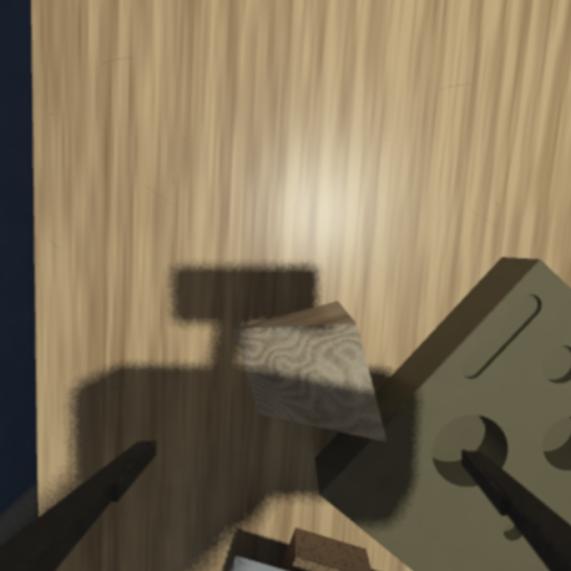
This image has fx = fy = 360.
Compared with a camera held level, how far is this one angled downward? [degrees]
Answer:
~83 degrees
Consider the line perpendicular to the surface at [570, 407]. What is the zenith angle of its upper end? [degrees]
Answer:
~0 degrees
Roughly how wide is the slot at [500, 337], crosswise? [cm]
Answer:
~1.3 cm
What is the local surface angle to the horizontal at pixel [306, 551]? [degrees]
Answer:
~90 degrees
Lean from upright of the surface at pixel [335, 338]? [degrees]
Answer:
~46 degrees
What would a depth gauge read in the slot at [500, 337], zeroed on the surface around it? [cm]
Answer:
~0.4 cm
